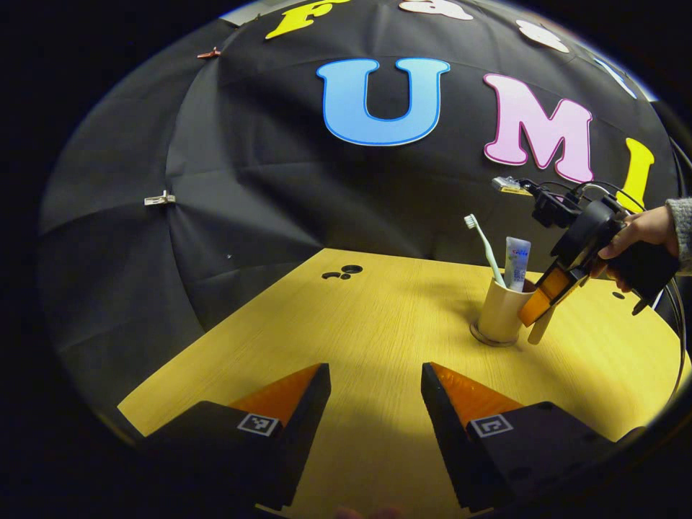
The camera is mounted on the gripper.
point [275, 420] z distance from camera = 7 centimeters
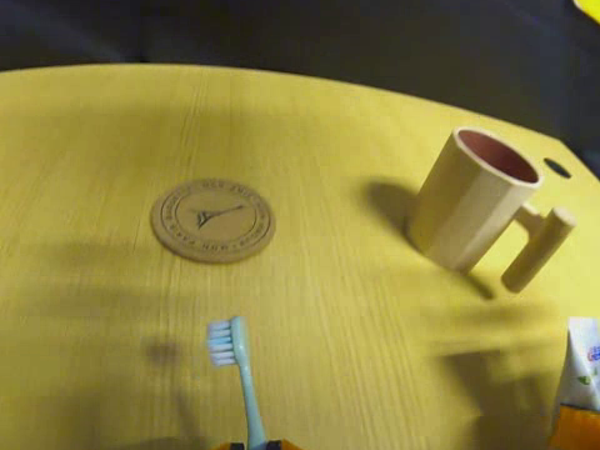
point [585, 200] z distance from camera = 53 centimeters
